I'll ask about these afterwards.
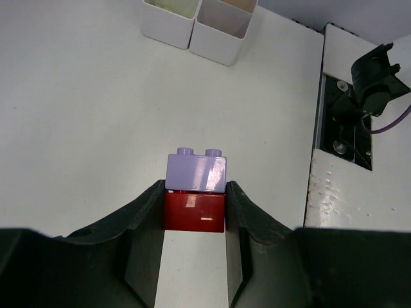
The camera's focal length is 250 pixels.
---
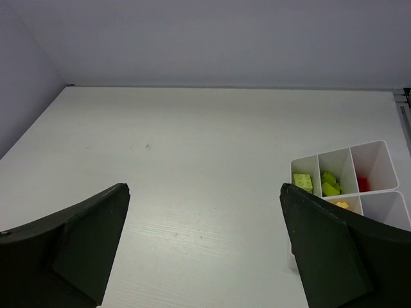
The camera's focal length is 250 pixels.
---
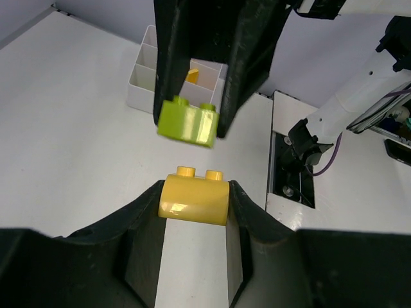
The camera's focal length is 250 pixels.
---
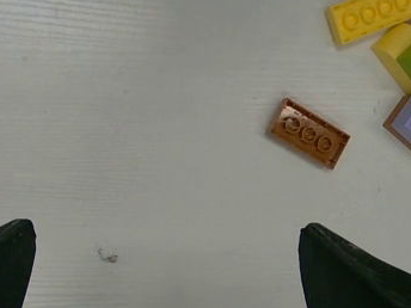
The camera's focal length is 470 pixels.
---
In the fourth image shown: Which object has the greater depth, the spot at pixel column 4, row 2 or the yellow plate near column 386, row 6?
yellow plate near column 386, row 6
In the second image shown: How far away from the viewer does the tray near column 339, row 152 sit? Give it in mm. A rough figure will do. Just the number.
450
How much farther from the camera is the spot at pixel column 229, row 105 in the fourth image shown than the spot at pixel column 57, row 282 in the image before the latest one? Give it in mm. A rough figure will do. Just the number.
324
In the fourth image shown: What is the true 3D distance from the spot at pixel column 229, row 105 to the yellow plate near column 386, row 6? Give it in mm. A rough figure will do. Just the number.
149
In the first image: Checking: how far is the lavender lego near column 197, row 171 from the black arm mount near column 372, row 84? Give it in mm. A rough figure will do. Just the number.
392
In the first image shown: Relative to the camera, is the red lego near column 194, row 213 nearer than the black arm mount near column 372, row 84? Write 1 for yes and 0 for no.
1
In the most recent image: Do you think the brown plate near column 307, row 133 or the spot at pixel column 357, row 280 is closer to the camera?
spot at pixel column 357, row 280
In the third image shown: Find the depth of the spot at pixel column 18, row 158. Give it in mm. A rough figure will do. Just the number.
456
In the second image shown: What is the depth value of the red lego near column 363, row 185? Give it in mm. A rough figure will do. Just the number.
468
